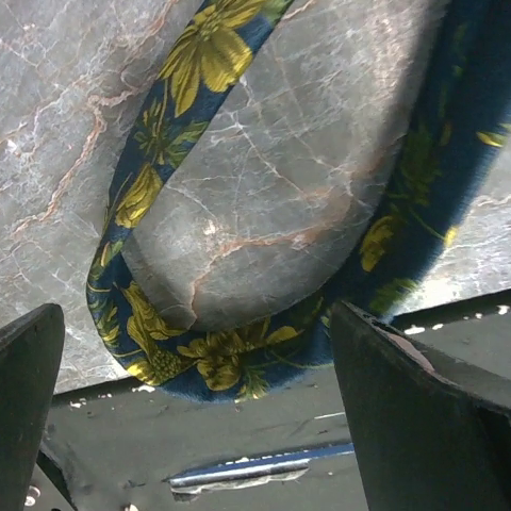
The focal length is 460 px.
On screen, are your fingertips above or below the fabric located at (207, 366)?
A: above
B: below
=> A: above
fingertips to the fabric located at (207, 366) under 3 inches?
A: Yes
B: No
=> A: Yes
